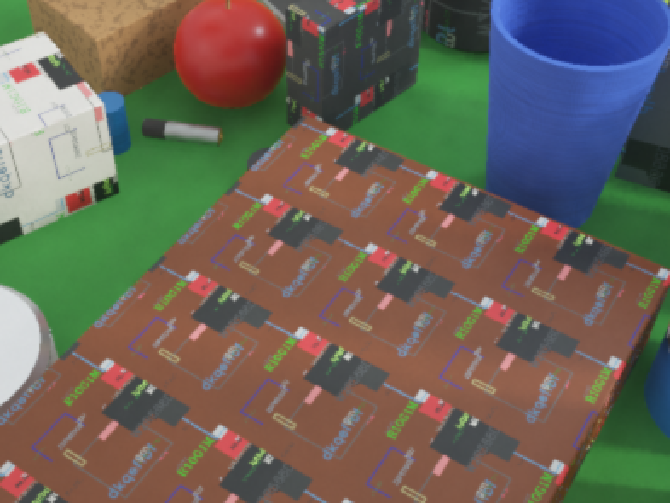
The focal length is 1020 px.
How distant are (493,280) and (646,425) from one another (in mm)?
95

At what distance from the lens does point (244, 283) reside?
1.407 feet

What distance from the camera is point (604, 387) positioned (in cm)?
39.8

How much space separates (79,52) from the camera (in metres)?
0.576

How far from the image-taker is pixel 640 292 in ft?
1.414

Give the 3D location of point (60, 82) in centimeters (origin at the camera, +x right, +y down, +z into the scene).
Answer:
(-13.7, -8.4, 50.2)

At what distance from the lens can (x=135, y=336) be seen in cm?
40.9

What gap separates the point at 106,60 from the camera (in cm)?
56.5

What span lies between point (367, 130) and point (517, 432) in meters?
0.241

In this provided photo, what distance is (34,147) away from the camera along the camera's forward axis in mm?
484

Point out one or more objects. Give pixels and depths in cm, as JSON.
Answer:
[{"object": "battery", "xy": [181, 132], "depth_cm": 55.9}]

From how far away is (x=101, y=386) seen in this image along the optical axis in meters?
0.392

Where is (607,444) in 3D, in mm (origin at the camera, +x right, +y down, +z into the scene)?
(116, 82, 443)
